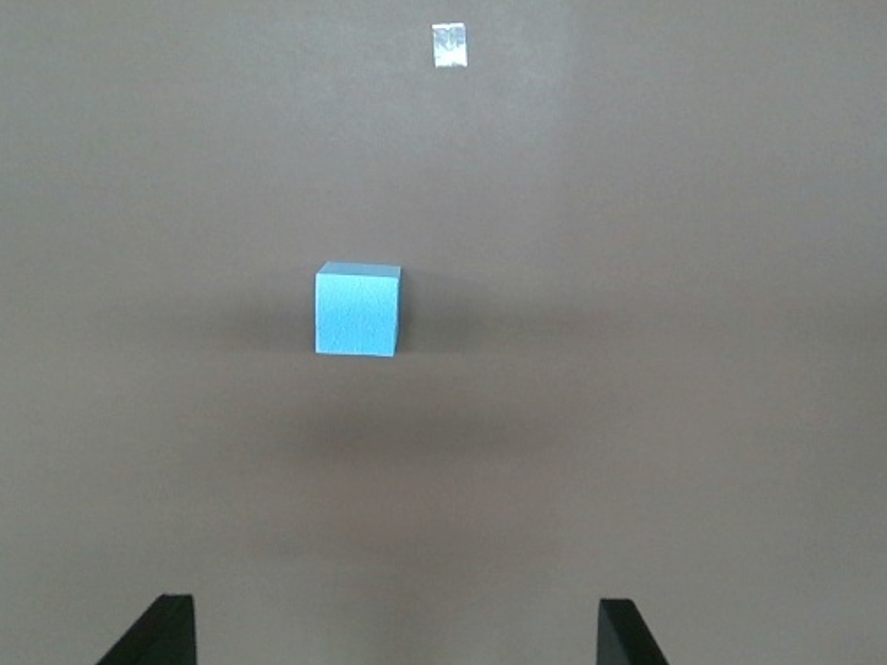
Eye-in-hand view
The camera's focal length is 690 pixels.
left/right distance from the fingertips to the blue block at pixel (357,293)
No need to be exact. Answer in a sentence.
The TCP must translate sideways to align with the blue block at pixel (357,293), by 5 centimeters to the left.
After going 21 centimeters forward, am I still short of the blue block at pixel (357,293)? Write 1 for yes and 0 for no.
1
Which direction along the image's vertical axis must the gripper shift to point at the blue block at pixel (357,293)? Answer in a sentence.
To aim directly at the blue block at pixel (357,293), the end effector must shift, in its own camera frame, up.
